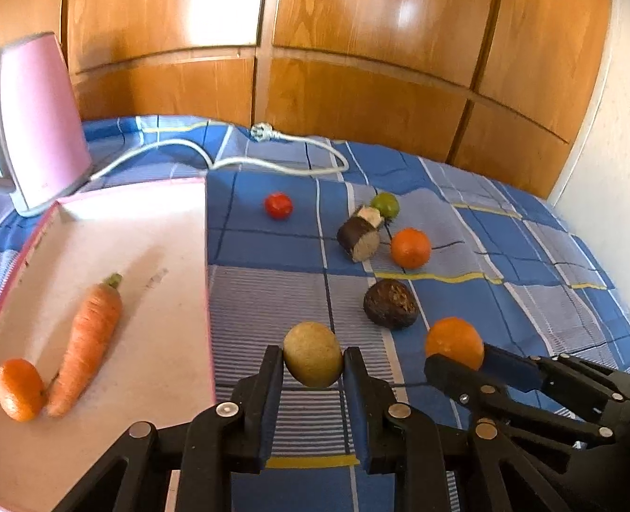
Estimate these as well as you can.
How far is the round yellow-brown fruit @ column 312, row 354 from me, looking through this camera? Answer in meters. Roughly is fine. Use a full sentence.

Relative to the camera, the round yellow-brown fruit @ column 312, row 354 sits at a depth of 0.11 m.

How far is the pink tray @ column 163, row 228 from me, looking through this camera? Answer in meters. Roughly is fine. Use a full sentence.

Relative to the camera, the pink tray @ column 163, row 228 sits at a depth of 0.25 m.

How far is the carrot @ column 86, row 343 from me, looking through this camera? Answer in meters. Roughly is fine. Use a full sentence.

Relative to the camera, the carrot @ column 86, row 343 sits at a depth of 0.13 m.

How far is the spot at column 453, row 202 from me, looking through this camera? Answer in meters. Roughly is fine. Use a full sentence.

Relative to the camera, the spot at column 453, row 202 sits at a depth of 0.40 m.

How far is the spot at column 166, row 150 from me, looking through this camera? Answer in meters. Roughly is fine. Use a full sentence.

Relative to the camera, the spot at column 166, row 150 sits at a depth of 0.38 m.

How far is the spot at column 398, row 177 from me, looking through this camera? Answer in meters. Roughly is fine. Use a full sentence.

Relative to the camera, the spot at column 398, row 177 sits at a depth of 0.40 m.

